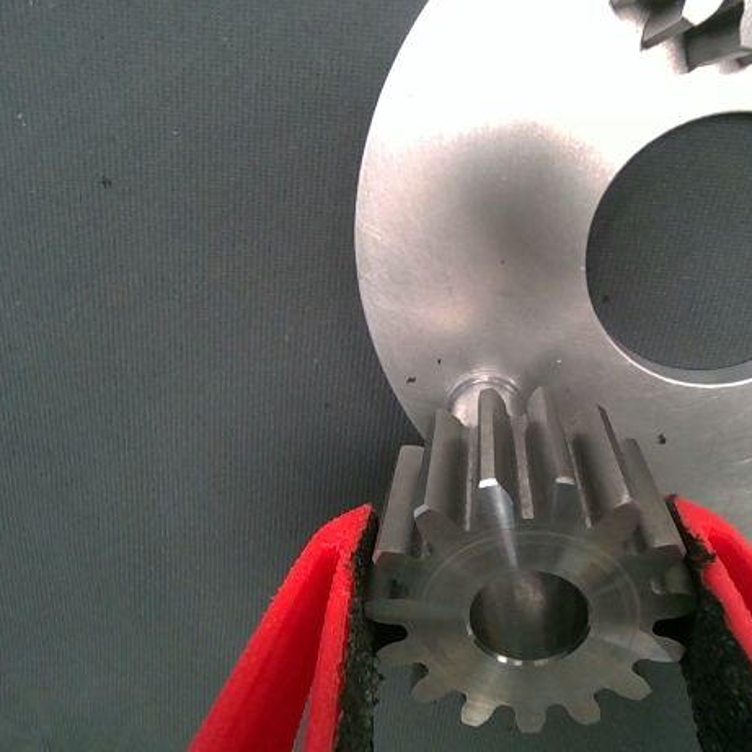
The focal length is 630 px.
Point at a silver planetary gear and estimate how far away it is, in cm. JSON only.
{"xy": [530, 552], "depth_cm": 7.8}
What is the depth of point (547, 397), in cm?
9.7
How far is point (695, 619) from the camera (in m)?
0.079
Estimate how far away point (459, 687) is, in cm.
8.7
